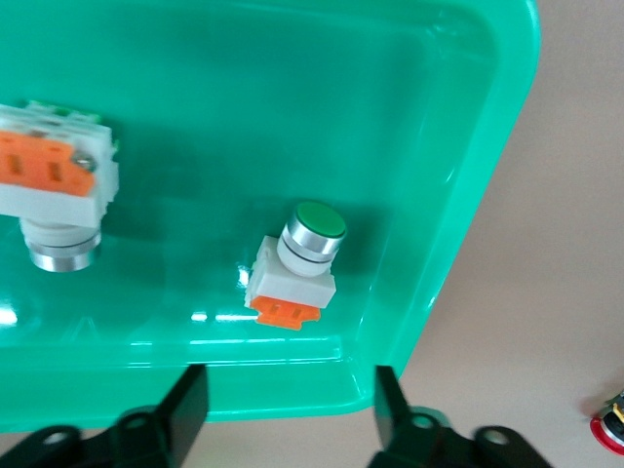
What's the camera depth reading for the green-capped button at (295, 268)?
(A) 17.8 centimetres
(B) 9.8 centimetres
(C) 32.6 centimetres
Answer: (A) 17.8 centimetres
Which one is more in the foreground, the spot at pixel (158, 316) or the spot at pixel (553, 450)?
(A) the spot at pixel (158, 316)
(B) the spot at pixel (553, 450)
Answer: (A) the spot at pixel (158, 316)
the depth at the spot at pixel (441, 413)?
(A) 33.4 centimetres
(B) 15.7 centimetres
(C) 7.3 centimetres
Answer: (A) 33.4 centimetres
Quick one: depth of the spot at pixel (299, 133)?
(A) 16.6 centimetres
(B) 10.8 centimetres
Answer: (A) 16.6 centimetres
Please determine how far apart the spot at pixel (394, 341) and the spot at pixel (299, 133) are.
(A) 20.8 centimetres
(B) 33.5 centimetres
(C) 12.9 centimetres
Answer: (C) 12.9 centimetres
